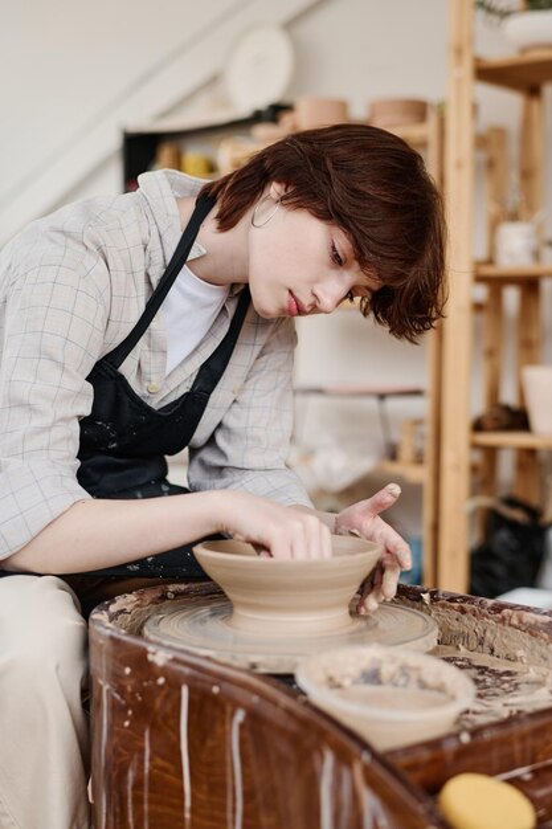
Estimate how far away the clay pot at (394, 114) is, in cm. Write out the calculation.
Edges: (368, 114), (428, 114)
Physical size ≈ 20.6 cm
Size in the image = 428 - 368 = 60 px
Focal length ≈ 1090 px
Depth = focal length * physical size / size in the image = 1090 * 20.6 / 60 = 374.2 cm
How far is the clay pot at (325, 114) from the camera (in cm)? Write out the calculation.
Edges: (294, 116), (348, 107)
Physical size ≈ 18.8 cm
Size in the image = sqrt((348 - 294)^2 + (116 - 107)^2) = 55 px
Depth = focal length * physical size / size in the image = 1090 * 18.8 / 55 = 372.6 cm
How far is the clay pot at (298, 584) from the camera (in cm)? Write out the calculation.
Edges: (196, 560), (380, 551)
Physical size ≈ 22.5 cm
Size in the image = sqrt((380 - 196)^2 + (560 - 551)^2) = 184 px
Depth = focal length * physical size / size in the image = 1090 * 22.5 / 184 = 133.3 cm
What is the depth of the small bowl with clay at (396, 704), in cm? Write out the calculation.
Edges: (298, 686), (474, 686)
Physical size ≈ 18.0 cm
Size in the image = 474 - 298 = 176 px
Depth = focal length * physical size / size in the image = 1090 * 18.0 / 176 = 111.5 cm
